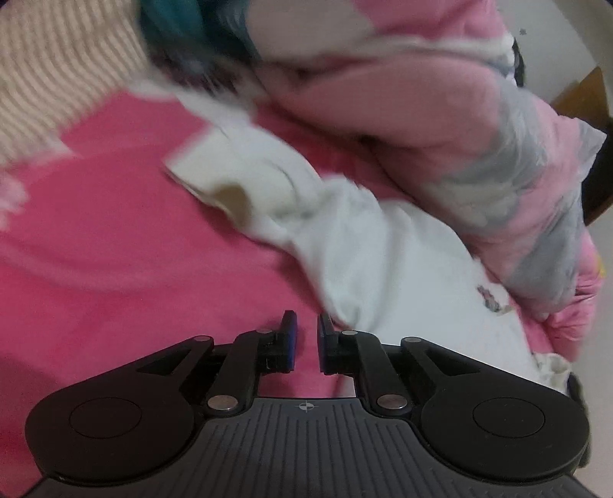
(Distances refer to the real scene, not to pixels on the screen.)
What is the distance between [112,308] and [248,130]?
177 millimetres

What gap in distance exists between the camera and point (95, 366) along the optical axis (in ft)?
0.306

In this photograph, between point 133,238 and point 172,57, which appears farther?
point 172,57

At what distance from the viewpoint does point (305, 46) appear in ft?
0.763

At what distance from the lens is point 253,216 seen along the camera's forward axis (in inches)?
7.03

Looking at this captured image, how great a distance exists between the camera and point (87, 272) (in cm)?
11.2

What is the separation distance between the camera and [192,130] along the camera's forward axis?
0.223 meters

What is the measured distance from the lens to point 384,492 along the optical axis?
3.6 cm

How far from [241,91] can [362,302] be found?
282 mm

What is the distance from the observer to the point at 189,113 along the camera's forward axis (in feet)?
0.775

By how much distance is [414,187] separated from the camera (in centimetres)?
37.4

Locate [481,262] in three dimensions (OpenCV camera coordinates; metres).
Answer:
(0.318, 0.017, 0.460)

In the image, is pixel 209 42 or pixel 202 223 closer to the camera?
pixel 202 223

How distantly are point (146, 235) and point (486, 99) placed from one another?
0.315 metres

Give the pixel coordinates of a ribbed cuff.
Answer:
(64,70)

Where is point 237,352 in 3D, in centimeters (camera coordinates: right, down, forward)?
(-2.3, 3.2, 8.6)

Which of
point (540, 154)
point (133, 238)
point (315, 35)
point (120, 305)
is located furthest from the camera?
point (540, 154)

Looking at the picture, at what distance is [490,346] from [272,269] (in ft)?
1.090

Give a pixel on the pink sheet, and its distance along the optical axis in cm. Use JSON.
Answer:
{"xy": [115, 249], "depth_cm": 12.8}
